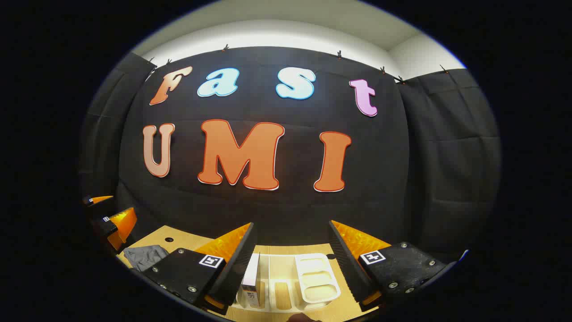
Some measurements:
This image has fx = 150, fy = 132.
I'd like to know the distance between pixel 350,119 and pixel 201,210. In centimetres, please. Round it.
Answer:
around 87 centimetres
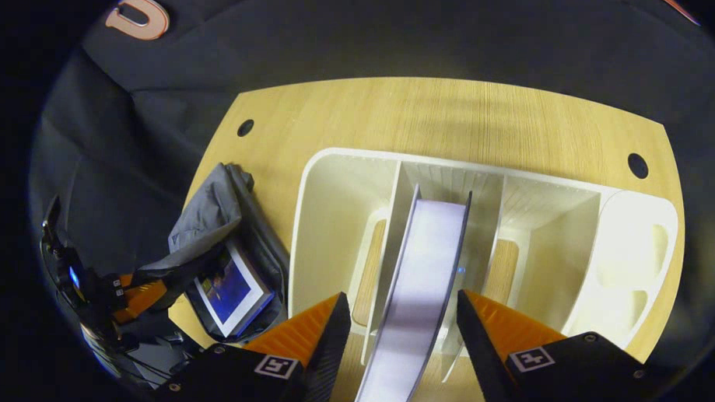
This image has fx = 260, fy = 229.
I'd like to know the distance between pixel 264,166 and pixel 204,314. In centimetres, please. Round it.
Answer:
around 37 centimetres
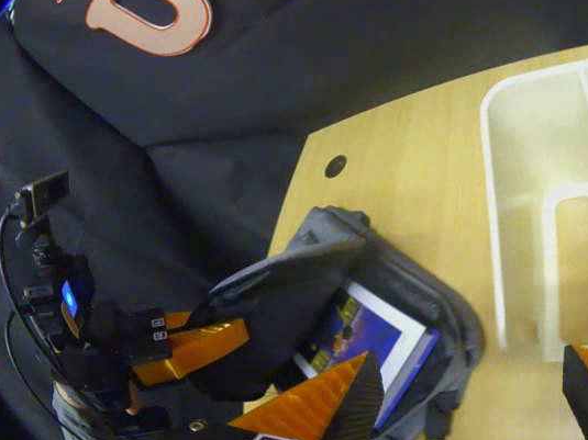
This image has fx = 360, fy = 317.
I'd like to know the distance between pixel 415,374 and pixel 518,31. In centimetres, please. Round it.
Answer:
around 56 centimetres
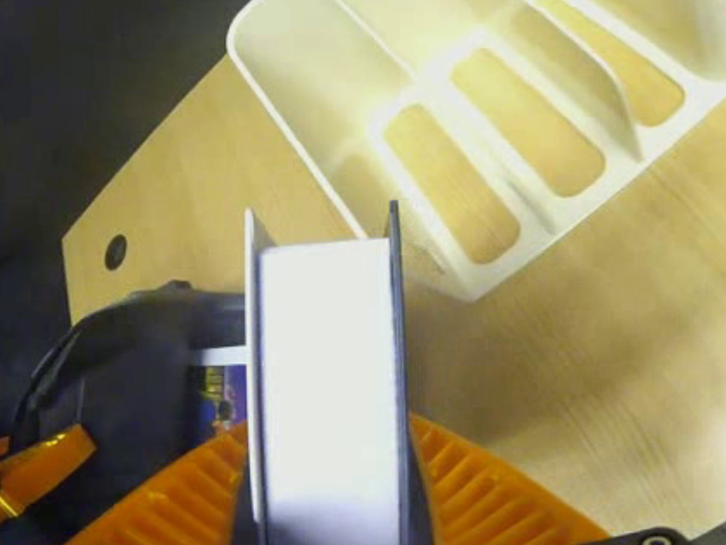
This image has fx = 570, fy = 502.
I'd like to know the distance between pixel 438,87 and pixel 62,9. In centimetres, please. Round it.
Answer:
around 43 centimetres
